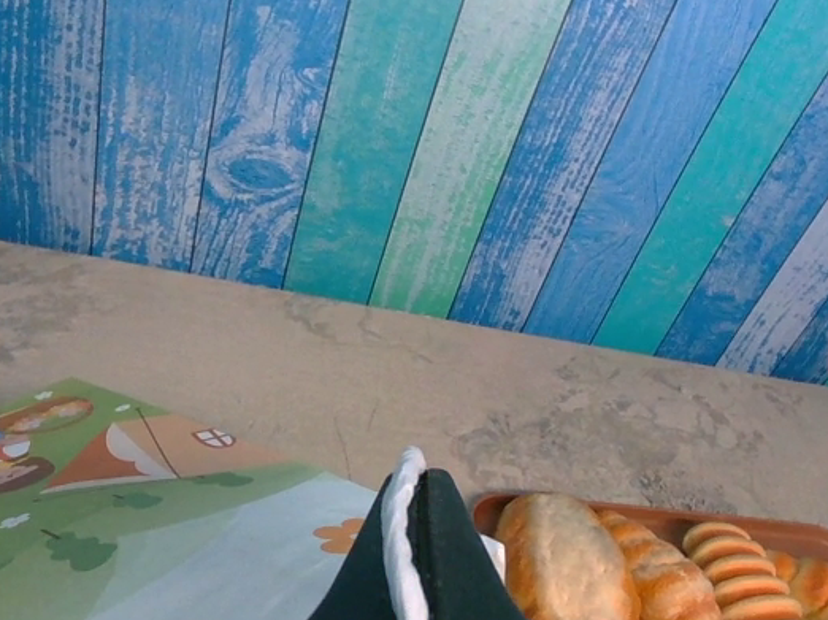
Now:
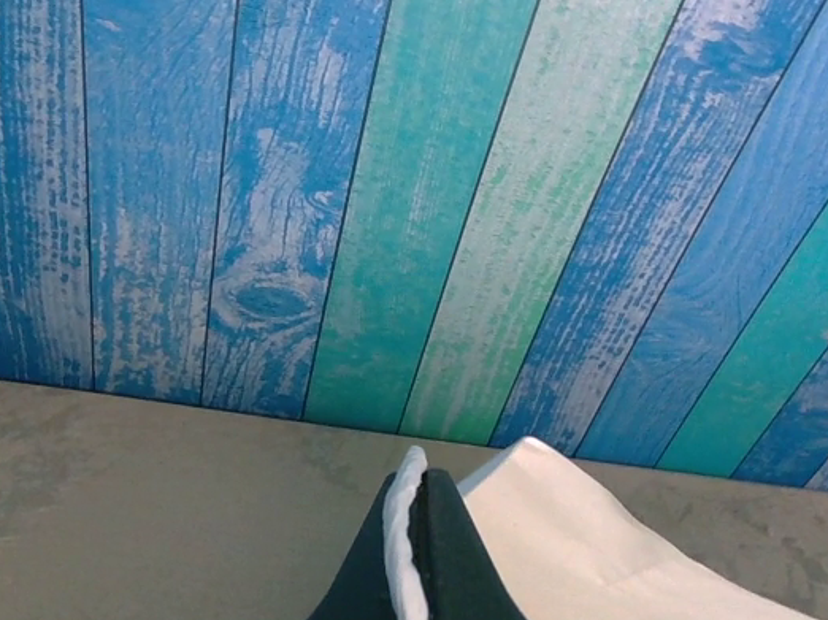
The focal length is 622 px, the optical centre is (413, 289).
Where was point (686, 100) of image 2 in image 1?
[610, 0]
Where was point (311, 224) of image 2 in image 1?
[299, 99]
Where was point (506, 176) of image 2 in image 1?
[465, 62]
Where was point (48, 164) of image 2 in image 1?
[68, 28]
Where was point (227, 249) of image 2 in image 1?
[223, 120]
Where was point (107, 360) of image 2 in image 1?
[105, 229]
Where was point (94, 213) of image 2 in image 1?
[106, 79]
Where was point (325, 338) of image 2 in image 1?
[306, 212]
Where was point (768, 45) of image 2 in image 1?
out of view
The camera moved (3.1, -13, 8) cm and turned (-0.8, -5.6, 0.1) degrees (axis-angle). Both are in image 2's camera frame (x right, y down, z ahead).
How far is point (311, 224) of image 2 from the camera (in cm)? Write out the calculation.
In image 1: (299, 99)
Lens distortion: small
With the camera's turn undone = (299, 99) rotated by (0.8, 5.6, -0.1) degrees = (360, 92)
Parallax in y = 92 − 224 = -132 px
Pixels from centre = 92 − 289 = -197 px
Depth = (focal length × move down − pixels from centre × move ahead) / parallax = (622 × (-13) − (-197) × 8) / (-132) = (-8086 − (-1576)) / (-132) = -6510 / (-132) = 49.3 cm
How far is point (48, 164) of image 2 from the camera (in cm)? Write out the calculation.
In image 1: (68, 28)
Lens distortion: small
With the camera's turn undone = (68, 28) rotated by (0.8, 5.6, -0.1) degrees = (141, 31)
Parallax in y = 31 − 164 = -133 px
Pixels from centre = 31 − 289 = -258 px
Depth = (focal length × move down − pixels from centre × move ahead) / parallax = (622 × (-13) − (-258) × 8) / (-133) = (-8086 − (-2064)) / (-133) = -6022 / (-133) = 45.3 cm
